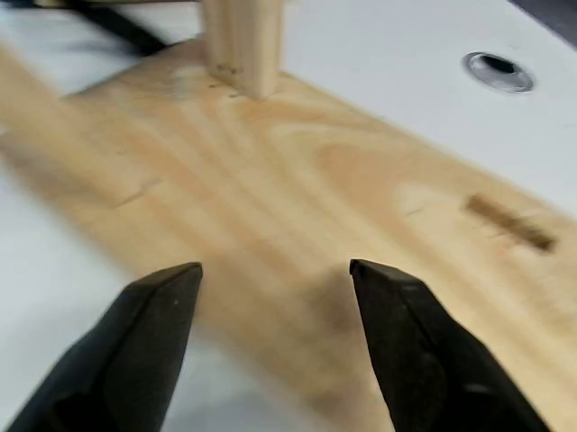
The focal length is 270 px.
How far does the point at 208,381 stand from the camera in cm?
9.3

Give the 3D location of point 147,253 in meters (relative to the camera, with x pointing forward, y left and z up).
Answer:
(0.110, 0.056, -0.007)

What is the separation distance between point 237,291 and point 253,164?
0.065 meters

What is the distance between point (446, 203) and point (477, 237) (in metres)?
0.020

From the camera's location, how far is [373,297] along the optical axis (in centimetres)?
8.3

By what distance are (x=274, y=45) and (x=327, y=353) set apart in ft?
0.512

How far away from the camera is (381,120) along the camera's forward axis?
15.6 centimetres

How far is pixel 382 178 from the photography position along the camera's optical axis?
0.448 feet

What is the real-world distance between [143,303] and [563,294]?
0.156 meters

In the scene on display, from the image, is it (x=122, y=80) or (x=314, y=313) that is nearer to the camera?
(x=314, y=313)

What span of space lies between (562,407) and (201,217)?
151 millimetres

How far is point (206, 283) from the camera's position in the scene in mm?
106

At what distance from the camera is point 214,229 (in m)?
0.117

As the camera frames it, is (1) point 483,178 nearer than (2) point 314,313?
No

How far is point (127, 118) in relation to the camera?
0.466ft

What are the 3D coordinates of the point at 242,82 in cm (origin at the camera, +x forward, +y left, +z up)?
(16.4, 2.6, 9.2)

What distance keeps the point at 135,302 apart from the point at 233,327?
0.040 m

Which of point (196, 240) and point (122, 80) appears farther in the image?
point (122, 80)

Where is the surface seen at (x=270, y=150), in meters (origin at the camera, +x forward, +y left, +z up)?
(0.141, 0.008, 0.044)

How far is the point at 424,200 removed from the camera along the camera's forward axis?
0.433 feet

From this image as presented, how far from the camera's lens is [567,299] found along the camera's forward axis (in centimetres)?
11.0
